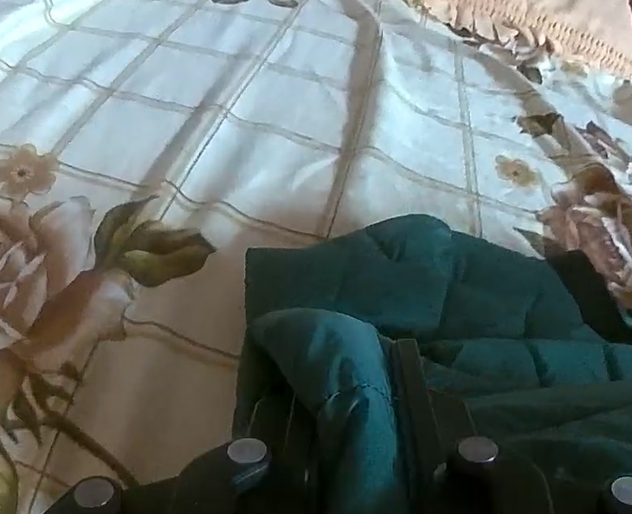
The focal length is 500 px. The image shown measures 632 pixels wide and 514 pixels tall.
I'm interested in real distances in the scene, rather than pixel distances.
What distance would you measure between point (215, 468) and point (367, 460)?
0.085 ft

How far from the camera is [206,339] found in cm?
25.7

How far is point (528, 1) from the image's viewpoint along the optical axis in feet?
2.336

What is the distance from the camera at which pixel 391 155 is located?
37.2 centimetres

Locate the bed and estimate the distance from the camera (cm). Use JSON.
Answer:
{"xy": [201, 88], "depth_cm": 39.6}

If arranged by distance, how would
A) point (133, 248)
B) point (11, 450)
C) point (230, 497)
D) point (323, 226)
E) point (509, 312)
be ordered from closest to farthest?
point (230, 497), point (11, 450), point (509, 312), point (133, 248), point (323, 226)

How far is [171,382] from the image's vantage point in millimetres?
238

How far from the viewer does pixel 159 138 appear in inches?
13.69

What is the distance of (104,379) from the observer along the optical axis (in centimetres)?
22.9

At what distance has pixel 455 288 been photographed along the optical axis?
25.4 centimetres

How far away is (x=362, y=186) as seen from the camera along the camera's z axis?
345 mm

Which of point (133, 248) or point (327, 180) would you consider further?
point (327, 180)

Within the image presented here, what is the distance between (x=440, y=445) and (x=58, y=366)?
8.43 inches

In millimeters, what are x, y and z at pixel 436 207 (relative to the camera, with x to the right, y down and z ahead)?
(87, -36, 353)

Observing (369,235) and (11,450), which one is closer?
(11,450)

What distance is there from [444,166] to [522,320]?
0.562 ft

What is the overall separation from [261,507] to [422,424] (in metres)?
0.032

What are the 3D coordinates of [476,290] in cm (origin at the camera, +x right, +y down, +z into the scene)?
(8.6, 1.8, 25.8)
